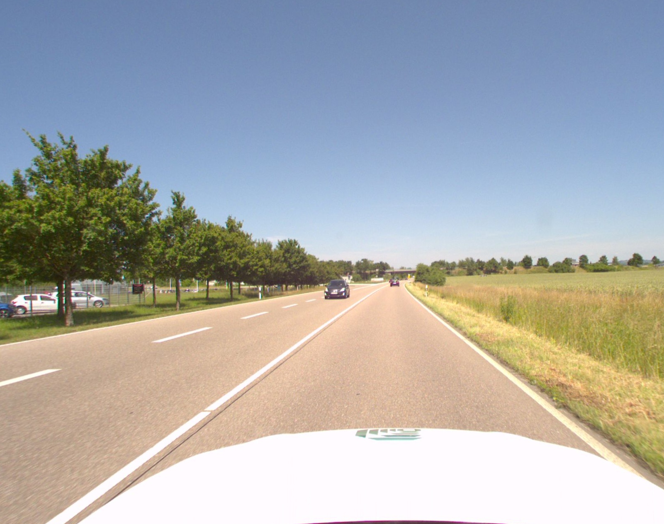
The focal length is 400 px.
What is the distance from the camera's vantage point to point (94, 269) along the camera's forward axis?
2205 centimetres

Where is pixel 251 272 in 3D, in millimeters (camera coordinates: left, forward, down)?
(7322, 39181, 1006)

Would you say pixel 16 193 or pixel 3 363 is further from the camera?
pixel 16 193

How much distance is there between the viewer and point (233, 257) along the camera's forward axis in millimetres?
38595

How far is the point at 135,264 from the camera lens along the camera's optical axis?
2217 centimetres

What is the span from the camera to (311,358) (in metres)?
7.74

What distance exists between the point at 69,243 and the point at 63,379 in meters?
17.2

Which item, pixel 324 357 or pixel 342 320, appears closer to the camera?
pixel 324 357

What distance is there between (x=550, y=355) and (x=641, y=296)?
12643 mm

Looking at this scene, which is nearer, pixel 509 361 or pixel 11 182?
pixel 509 361

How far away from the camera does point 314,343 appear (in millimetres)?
9498

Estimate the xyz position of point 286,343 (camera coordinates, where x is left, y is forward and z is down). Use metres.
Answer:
(1.02, 9.67, 1.92)

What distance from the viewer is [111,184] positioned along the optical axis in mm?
21280

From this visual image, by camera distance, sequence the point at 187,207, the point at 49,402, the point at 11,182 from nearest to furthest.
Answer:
1. the point at 49,402
2. the point at 11,182
3. the point at 187,207

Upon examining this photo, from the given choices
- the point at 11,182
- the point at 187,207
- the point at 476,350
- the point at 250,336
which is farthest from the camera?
the point at 187,207

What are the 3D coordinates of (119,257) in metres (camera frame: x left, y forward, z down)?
(10.04, 20.88, -0.15)

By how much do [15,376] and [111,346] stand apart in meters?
2.89

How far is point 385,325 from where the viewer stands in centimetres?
1276

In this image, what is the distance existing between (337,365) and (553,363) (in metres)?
3.61

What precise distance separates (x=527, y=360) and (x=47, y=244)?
19968mm

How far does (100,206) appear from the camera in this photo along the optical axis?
1921 centimetres

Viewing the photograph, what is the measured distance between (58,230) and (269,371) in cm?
1549

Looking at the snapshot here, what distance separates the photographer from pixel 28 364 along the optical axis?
827cm
